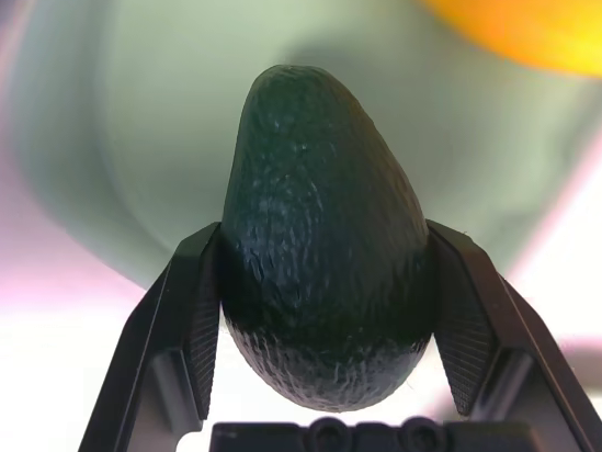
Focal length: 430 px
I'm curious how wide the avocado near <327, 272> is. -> I'd estimate 0.053 m.
